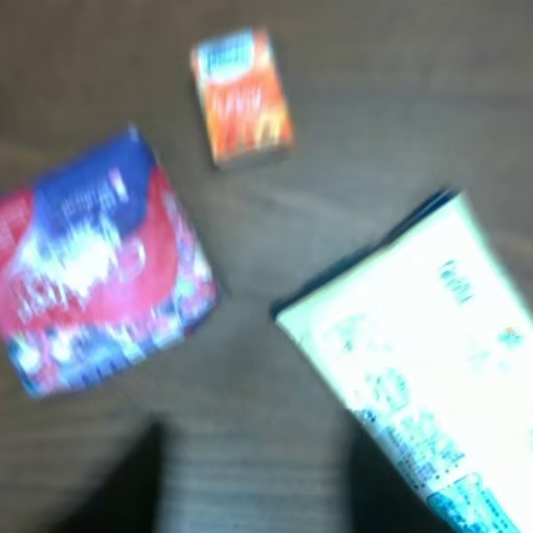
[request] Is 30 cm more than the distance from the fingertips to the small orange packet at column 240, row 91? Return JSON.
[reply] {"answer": true}
